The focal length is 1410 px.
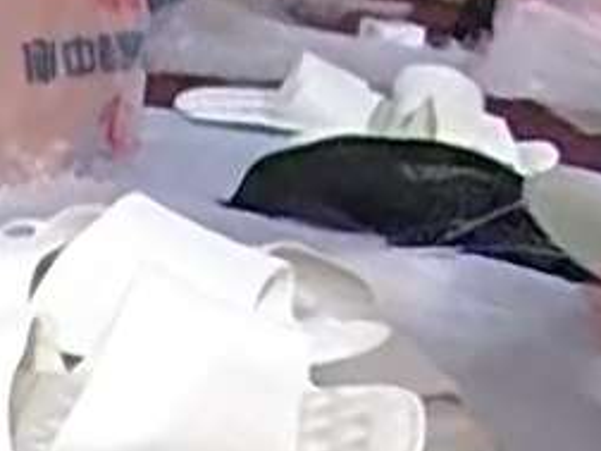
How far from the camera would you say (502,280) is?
1130 millimetres

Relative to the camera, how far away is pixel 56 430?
1.731ft

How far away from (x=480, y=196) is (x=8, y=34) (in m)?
0.466

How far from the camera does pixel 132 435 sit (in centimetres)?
49.4

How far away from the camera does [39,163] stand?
1.357 m

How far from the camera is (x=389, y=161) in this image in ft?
4.405

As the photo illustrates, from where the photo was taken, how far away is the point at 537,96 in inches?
84.10

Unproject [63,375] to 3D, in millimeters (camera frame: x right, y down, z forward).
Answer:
(-99, 63, 581)

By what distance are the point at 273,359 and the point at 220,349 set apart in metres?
0.046

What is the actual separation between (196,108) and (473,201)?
2.274 ft

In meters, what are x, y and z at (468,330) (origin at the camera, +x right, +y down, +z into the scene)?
(0.124, 0.078, 1.068)

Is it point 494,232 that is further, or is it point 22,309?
point 494,232

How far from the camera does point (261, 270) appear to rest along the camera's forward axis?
0.644 metres

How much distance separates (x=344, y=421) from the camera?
552mm

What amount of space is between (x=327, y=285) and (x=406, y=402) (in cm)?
38.2

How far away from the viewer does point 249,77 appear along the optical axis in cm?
208.7

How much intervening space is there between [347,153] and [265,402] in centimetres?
87.7

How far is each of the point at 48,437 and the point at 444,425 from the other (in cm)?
35.5

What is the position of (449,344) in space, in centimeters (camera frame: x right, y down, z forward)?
(10.9, 8.8, 104.9)
